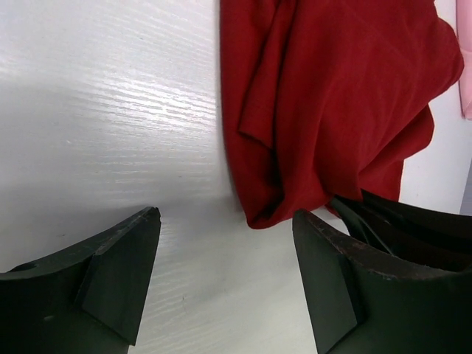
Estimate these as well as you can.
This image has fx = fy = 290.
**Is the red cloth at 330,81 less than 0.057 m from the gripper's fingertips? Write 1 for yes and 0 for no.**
0

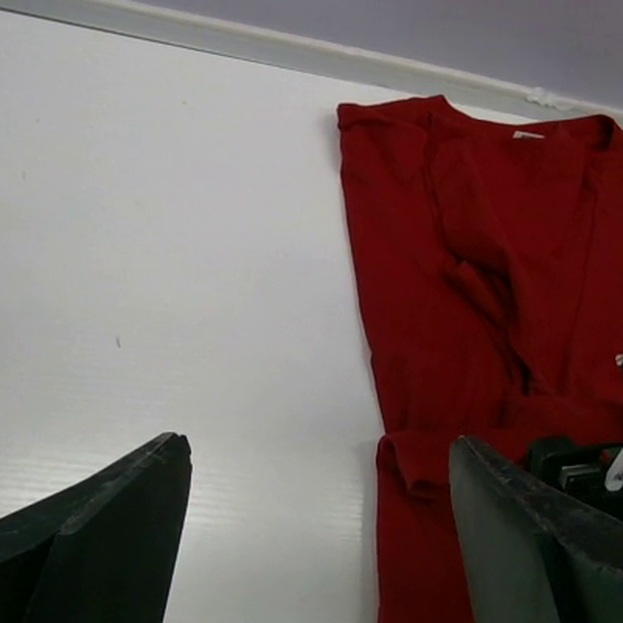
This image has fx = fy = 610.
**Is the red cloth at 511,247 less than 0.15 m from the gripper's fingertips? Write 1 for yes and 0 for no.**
0

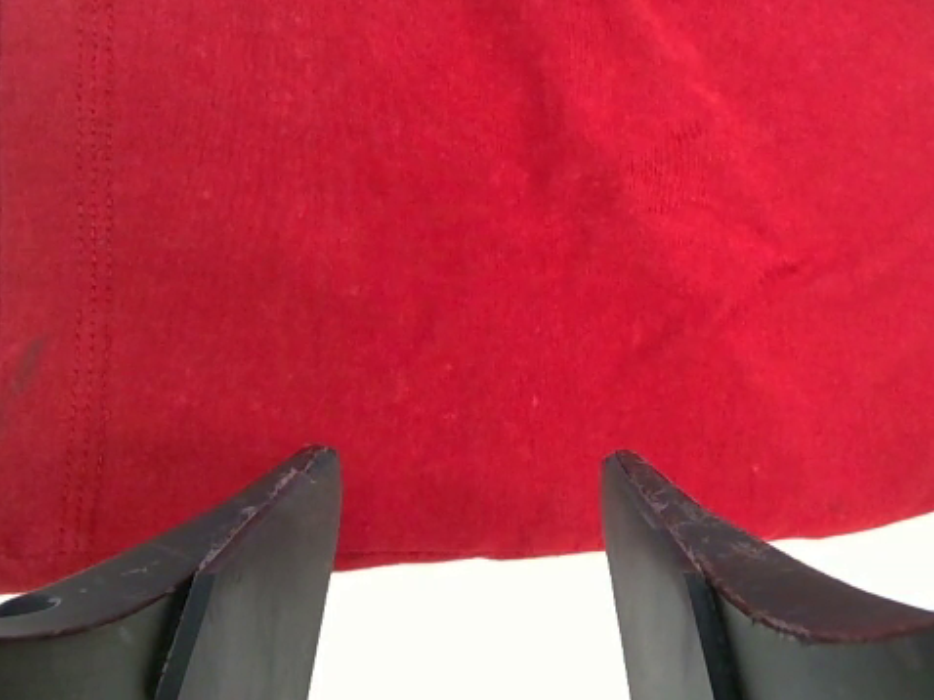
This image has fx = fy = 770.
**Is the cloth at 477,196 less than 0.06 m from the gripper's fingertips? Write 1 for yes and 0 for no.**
0

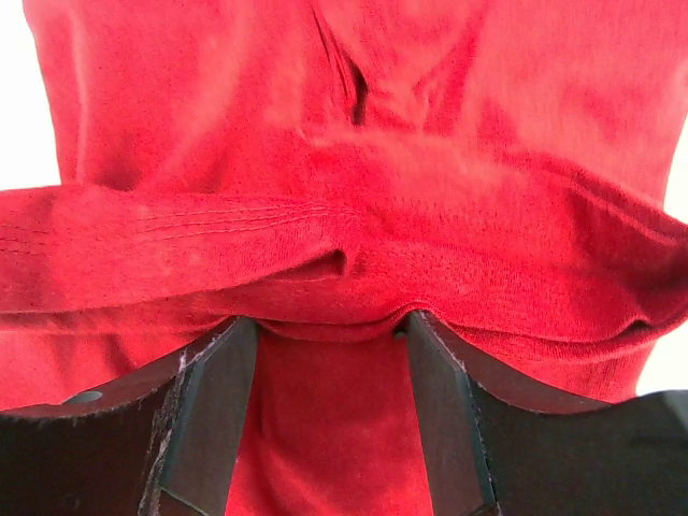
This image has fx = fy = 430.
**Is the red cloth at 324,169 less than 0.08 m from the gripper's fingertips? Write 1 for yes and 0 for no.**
1

